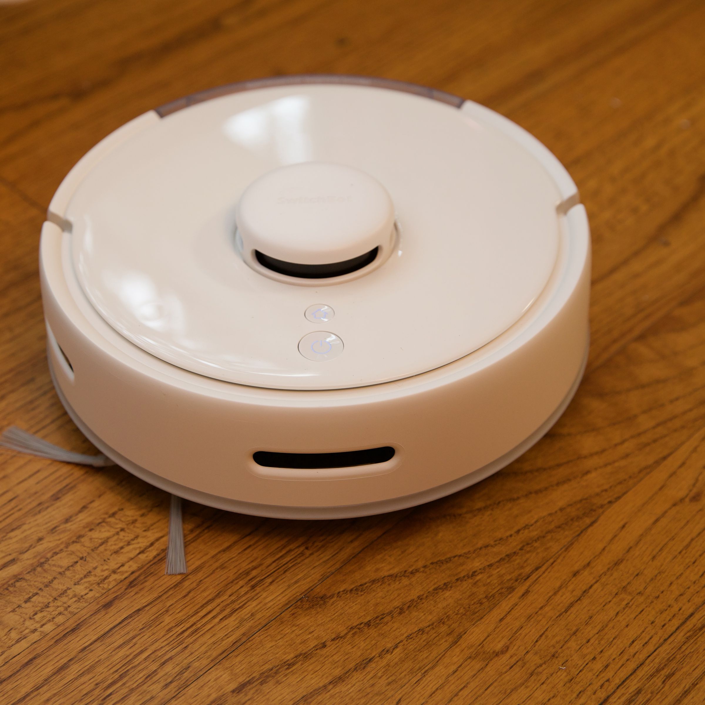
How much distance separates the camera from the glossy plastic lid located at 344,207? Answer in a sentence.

The range from the camera to the glossy plastic lid located at 344,207 is 54.6 centimetres.

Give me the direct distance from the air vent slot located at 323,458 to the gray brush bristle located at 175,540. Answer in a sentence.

The real-world distance between the air vent slot located at 323,458 and the gray brush bristle located at 175,540 is approximately 7.8 centimetres.

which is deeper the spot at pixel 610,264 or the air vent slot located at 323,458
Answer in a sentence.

Between the spot at pixel 610,264 and the air vent slot located at 323,458, the more distant from the lens is the spot at pixel 610,264.

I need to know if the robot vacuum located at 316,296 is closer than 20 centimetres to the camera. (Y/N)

N

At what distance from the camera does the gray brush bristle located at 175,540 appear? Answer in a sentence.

The depth at the gray brush bristle located at 175,540 is 54.1 centimetres.

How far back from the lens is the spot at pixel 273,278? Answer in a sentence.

The camera sees the spot at pixel 273,278 at a depth of 54.5 centimetres.

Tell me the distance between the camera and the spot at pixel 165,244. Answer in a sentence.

The depth at the spot at pixel 165,244 is 55.7 centimetres.

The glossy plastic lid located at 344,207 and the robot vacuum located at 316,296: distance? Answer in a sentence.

Measured in 3D, the distance from the glossy plastic lid located at 344,207 to the robot vacuum located at 316,296 is 4.3 centimetres.

